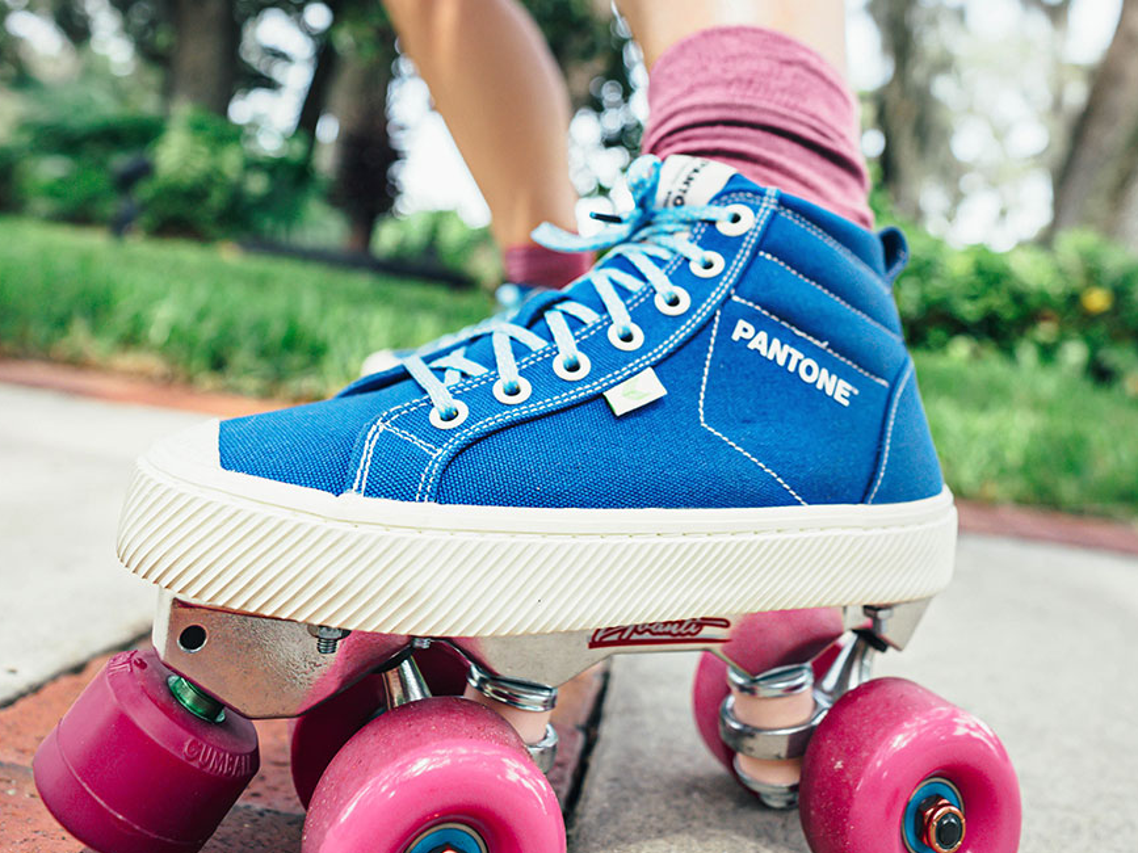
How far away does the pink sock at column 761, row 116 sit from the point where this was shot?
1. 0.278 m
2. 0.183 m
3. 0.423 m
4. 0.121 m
3.
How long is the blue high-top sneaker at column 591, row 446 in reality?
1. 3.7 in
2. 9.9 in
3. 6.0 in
2.
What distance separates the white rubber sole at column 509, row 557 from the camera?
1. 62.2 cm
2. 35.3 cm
2.
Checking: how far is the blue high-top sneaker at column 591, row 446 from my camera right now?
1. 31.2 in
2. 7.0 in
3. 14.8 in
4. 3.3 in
3.
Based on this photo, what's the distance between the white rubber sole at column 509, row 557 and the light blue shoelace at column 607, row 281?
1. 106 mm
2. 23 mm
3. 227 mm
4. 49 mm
1.
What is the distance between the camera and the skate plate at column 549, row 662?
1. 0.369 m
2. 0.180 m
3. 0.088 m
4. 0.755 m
1.
